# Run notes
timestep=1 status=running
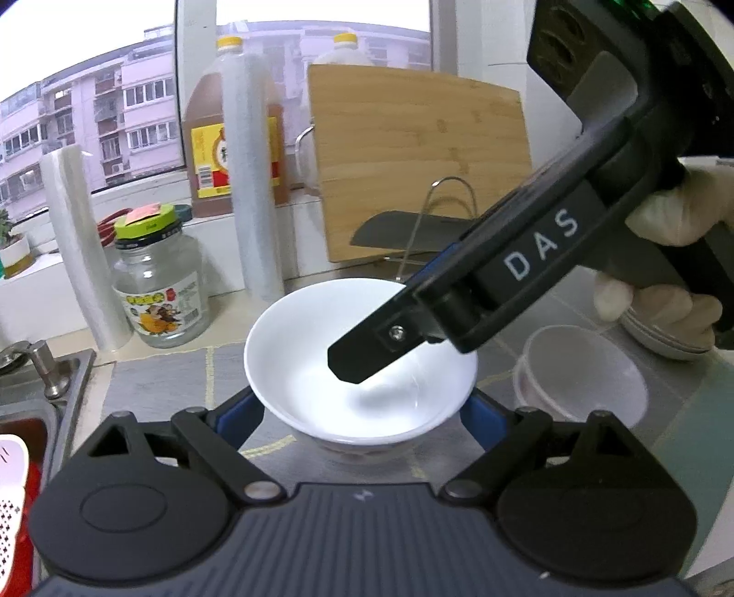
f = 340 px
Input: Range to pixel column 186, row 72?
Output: 36.8 centimeters.
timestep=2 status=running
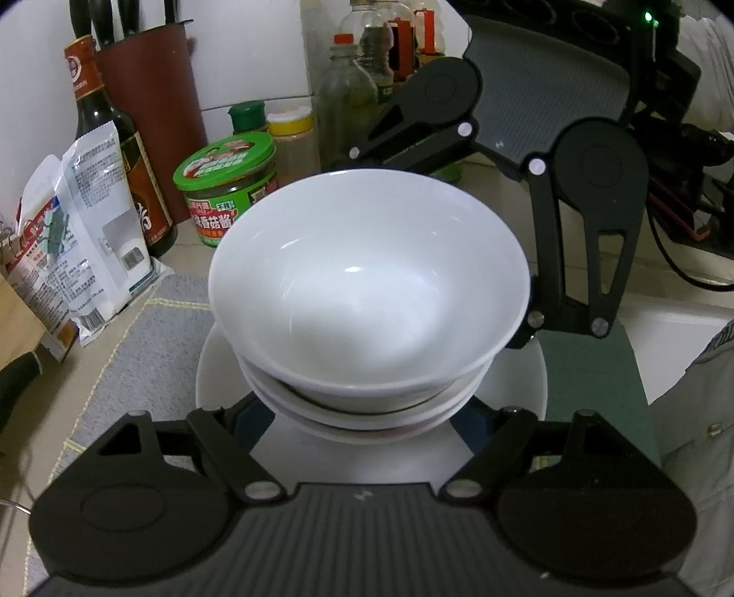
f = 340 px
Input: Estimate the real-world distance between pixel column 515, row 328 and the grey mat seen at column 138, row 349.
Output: 26.3 centimeters.
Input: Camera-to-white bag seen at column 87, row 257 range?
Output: 21.3 centimeters.
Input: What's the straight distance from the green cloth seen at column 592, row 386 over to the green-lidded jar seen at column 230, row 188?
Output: 31.9 centimeters.
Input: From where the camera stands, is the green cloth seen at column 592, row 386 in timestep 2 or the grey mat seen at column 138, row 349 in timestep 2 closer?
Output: The green cloth.
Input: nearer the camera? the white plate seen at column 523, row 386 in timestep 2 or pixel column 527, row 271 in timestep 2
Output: Pixel column 527, row 271 in timestep 2.
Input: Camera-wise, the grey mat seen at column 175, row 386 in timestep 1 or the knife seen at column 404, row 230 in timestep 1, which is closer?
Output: The grey mat.
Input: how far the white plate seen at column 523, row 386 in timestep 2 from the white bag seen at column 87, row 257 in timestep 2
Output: 32.8 centimeters.
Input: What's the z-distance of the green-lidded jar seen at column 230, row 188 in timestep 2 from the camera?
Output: 26.5 centimeters.
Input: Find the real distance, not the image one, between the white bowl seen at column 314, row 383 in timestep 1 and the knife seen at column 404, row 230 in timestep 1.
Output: 27.4 centimeters.
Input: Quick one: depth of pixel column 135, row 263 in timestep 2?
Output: 25.2 centimeters.
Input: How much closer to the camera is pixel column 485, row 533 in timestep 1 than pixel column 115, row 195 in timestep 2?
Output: 17.5 centimeters.
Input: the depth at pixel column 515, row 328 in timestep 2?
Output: 9.2 centimeters.
